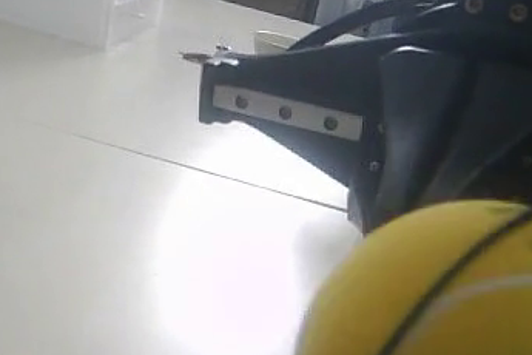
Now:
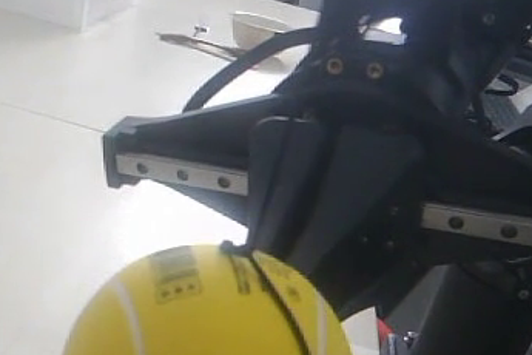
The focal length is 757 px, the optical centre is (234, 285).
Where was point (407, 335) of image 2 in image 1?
out of view
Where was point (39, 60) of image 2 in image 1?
[66, 79]
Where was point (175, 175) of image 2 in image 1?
moved
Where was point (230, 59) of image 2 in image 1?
hidden
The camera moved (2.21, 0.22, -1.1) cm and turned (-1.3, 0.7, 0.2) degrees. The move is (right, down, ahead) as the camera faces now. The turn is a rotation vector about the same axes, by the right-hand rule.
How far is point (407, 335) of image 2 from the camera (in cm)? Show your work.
Match in image 1: out of view, so can't triangulate
Estimated depth: about 49.5 cm
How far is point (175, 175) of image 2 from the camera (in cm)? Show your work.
Match in image 1: it moved, so can't triangulate
Estimated depth: about 27.9 cm
